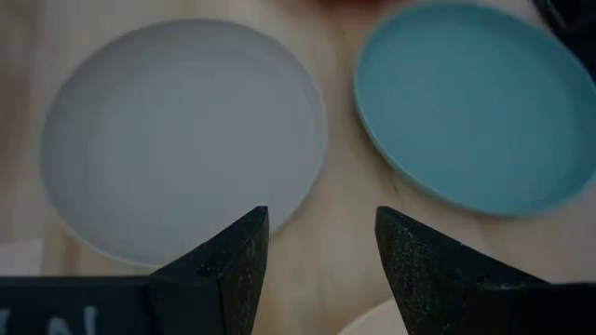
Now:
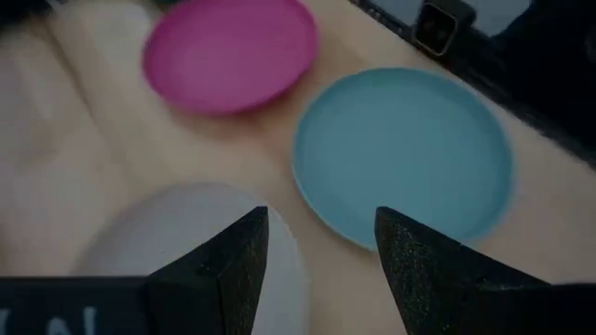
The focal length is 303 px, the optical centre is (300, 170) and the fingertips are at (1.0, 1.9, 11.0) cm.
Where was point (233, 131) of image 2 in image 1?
[307, 9]
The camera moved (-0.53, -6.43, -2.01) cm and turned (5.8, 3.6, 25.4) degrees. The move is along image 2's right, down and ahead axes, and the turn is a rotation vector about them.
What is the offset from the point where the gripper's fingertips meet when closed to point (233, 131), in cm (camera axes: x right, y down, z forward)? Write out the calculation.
Same point in image 1: (307, 9)
Lens distortion: small
Corrected for the turn = (307, 9) rotated by (-5.8, -3.6, -25.4) degrees = (228, 60)
Parallax in y = 60 - 131 = -71 px
Pixels from centre = 60 - 170 = -110 px
Depth = (focal length * move down - pixels from centre * move ahead) / parallax = (303 * (-6.43) - (-110) * (-2.01)) / (-71) = (-1948.29 - 221.1) / (-71) = -2169.39 / (-71) = 30.6 cm
Right of the camera = (x - centre x) * depth / focal length = (233 - 300) * 30.6 / 303 = -6.8 cm
Down from the camera = (y - centre y) * depth / focal length = (131 - 170) * 30.6 / 303 = -3.9 cm
Offset = (right, down, depth) - fingertips = (-6.8, -3.9, 30.6) - (1.0, 1.9, 11.0) = (-7.8, -5.8, 19.6) cm
Is that point where the fingertips would close? no
